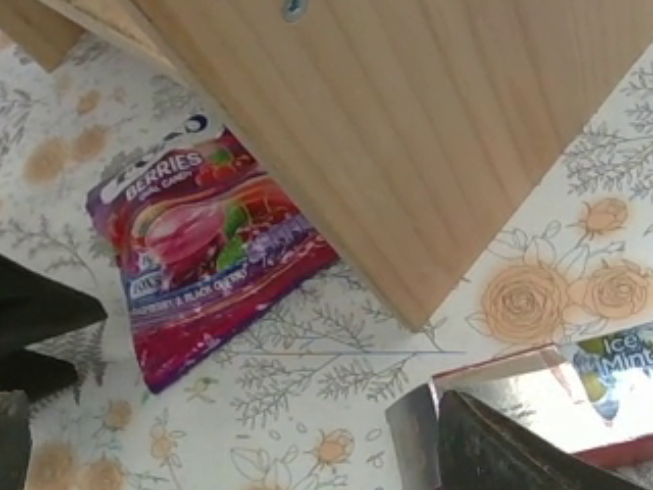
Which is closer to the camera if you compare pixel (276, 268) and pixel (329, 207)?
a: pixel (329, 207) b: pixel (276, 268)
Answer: a
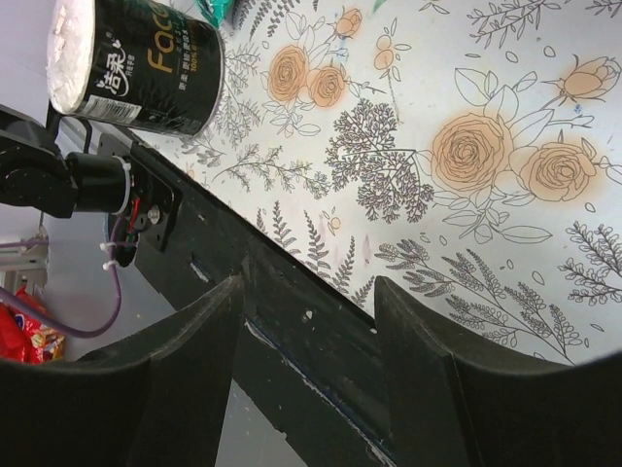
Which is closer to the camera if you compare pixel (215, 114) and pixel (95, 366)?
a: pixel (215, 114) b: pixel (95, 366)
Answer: b
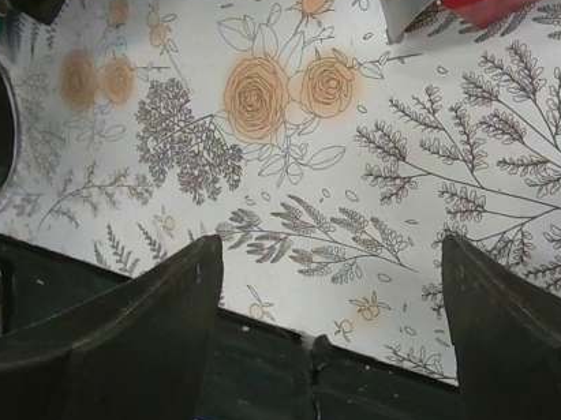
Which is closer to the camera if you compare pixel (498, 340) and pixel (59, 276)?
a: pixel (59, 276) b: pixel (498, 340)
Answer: b
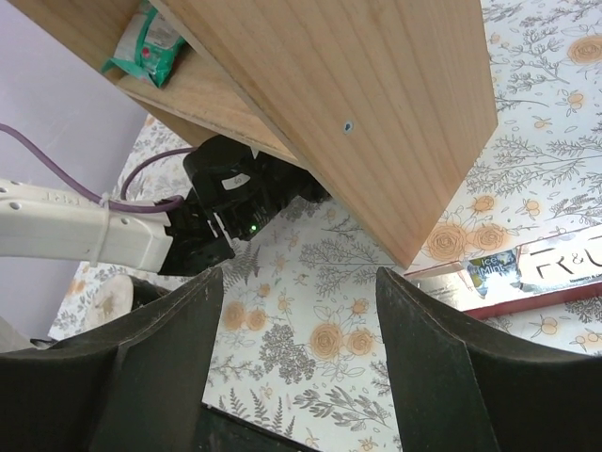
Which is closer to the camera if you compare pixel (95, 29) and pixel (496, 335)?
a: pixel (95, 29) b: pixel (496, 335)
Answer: b
